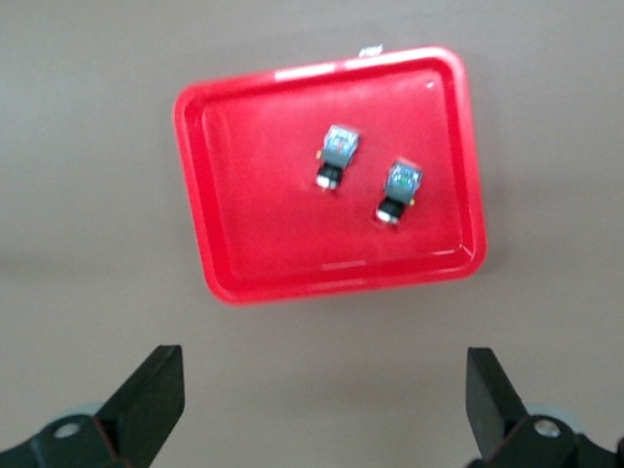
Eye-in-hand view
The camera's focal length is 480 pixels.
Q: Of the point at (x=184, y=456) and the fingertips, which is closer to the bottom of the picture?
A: The point at (x=184, y=456).
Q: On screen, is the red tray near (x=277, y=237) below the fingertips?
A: No.
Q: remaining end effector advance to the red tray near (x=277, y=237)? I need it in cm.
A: 42.0 cm.
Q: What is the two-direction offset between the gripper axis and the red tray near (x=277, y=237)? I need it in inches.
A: Left: 3.5 in, then down: 2.0 in.
